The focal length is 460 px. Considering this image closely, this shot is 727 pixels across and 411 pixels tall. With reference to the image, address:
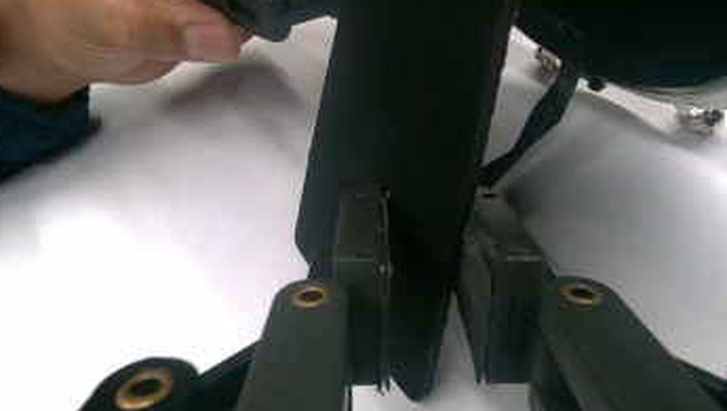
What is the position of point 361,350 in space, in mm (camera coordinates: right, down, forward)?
(0, 24, 77)

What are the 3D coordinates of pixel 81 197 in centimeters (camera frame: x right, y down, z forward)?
(-13.1, -0.4, 21.7)

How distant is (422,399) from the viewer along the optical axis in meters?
0.120

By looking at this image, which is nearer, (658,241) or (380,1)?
(380,1)

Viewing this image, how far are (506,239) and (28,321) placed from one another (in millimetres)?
189

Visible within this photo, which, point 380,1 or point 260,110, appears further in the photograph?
point 260,110

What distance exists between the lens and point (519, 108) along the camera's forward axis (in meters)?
0.170

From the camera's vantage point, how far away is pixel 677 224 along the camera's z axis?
12.7cm

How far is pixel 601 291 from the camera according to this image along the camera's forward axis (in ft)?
0.221

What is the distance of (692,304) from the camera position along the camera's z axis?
0.375ft

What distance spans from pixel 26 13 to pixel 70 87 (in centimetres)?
4.8

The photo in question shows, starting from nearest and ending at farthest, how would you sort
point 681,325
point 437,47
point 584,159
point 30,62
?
1. point 437,47
2. point 681,325
3. point 584,159
4. point 30,62

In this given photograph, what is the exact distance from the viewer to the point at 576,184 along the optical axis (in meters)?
0.144

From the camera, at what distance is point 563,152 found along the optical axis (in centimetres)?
15.2

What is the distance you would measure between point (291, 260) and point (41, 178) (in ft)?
0.523

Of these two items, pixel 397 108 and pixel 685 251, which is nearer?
pixel 397 108

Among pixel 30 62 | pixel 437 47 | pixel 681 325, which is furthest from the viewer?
pixel 30 62

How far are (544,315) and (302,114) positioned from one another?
15.9cm

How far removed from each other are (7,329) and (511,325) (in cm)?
19.5

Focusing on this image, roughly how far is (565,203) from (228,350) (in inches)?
4.53

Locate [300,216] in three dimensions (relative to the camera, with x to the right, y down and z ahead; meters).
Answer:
(-0.021, 0.003, 0.157)

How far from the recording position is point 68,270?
0.191 meters

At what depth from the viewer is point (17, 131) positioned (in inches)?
8.88
